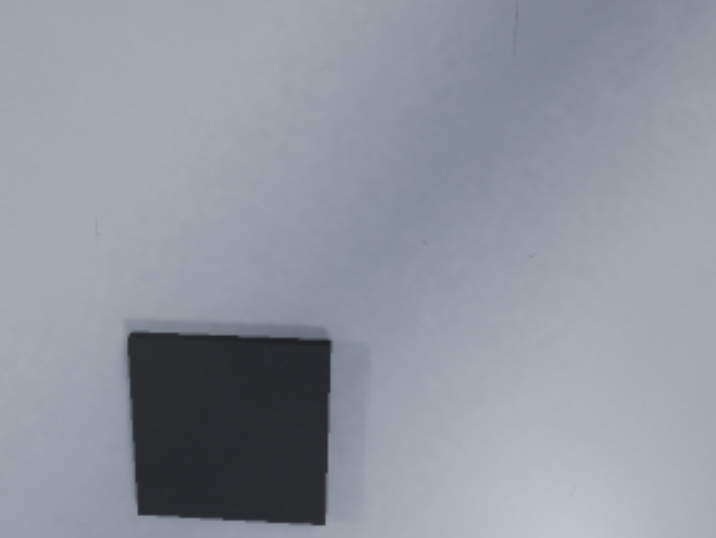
1. Please tell me the depth of the tile at pixel <231, 426> as seen from the camera. Answer in centimeters. Number only.
35.9
2. Is the spot at <126, 176> more distant from the camera than 20 cm?
Yes
3. distance from camera to the spot at <1, 98>? Answer in centimeters. Number only.
33.5
4. how far away is the tile at pixel <231, 426> from the spot at <519, 346>
Answer in centimeters. Number only.
11.9
5. Find the distance between the spot at <574, 371> and the camera. Answer in centimeters. Number only.
35.8
6. Any idea how far the spot at <574, 371> is from the spot at <1, 98>? Answer in centimeters. Number only.
24.1
